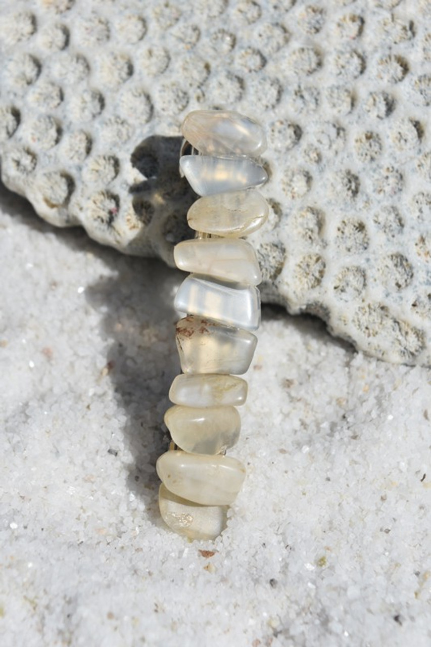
The longest measurement of the hair clip is around 1.9 inches.
The longest measurement of the cream colored bead located at [221, 173] is around 0.4 inches.
By my estimate, the cream colored bead located at [221, 173] is 4.9 inches from the camera.
